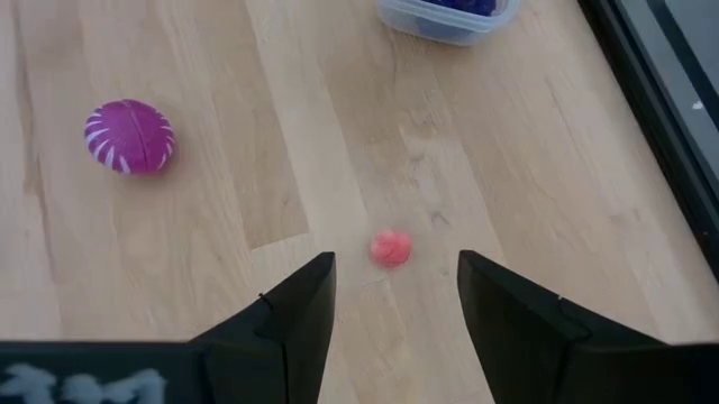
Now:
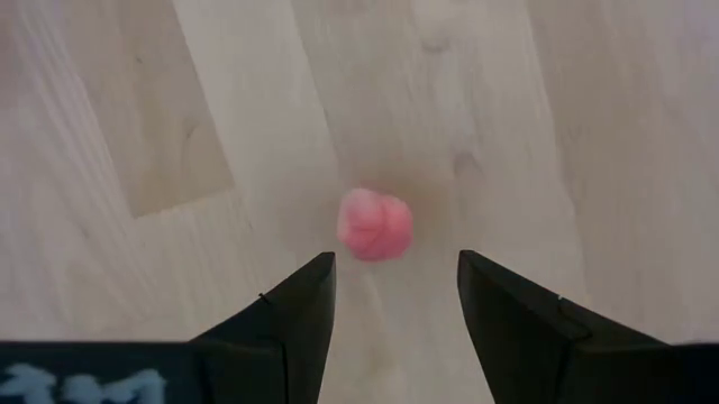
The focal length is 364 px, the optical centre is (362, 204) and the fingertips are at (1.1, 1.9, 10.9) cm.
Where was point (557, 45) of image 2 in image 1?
[478, 158]
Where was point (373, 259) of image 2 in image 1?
[390, 266]
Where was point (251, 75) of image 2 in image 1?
[322, 173]
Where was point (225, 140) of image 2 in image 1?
[305, 206]
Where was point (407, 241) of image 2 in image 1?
[409, 253]
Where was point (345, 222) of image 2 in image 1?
[376, 240]
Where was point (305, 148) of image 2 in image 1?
[350, 211]
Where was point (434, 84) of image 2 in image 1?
[417, 177]
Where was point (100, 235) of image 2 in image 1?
[228, 259]
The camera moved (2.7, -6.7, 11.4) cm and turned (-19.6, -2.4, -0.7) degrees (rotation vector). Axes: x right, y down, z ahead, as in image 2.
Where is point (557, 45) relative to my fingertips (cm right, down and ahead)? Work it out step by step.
Match in image 1: (478, 158)
Lens distortion: small
With the camera's turn undone = (478, 158) rotated by (19.6, 2.4, 0.7) degrees = (511, 20)
Disparity in x = 511 - 557 = -46 px
Pixels from centre = 511 - 362 = 149 px
Depth = (focal length · move right - pixels from centre · move ahead) / disparity = (364 · 2.7 - 149 · 11.4) / (-46) = (982.8 - 1698.6) / (-46) = -715.8 / (-46) = 15.6 cm
Right of the camera ≈ 8.5 cm
Down from the camera ≈ -6.9 cm
Offset = (right, down, depth) - fingertips = (8.5, -6.9, 15.6) - (1.1, 1.9, 10.9) = (7.4, -8.8, 4.7) cm
If I closed now, would that point be between the fingertips? no
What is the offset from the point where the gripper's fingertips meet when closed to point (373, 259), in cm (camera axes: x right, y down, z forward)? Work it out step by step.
Match in image 1: (390, 266)
Lens distortion: small
With the camera's turn undone = (390, 266) rotated by (19.6, 2.4, 0.7) degrees = (406, 141)
Disparity in y = 141 - 259 = -118 px
Pixels from centre = 141 - 204 = -63 px
Depth = (focal length · move down - pixels from centre · move ahead) / disparity = (364 · (-6.7) - (-63) · 11.4) / (-118) = (-2438.8 - (-718.2)) / (-118) = -1720.6 / (-118) = 14.6 cm
Right of the camera = (x - centre x) · depth / focal length = (373 - 362) · 14.6 / 364 = 0.4 cm
Down from the camera = (y - centre y) · depth / focal length = (259 - 204) · 14.6 / 364 = 2.2 cm
Offset = (right, down, depth) - fingertips = (0.4, 2.2, 14.6) - (1.1, 1.9, 10.9) = (-0.7, 0.3, 3.7) cm
If I closed now, would that point be between the fingertips? no
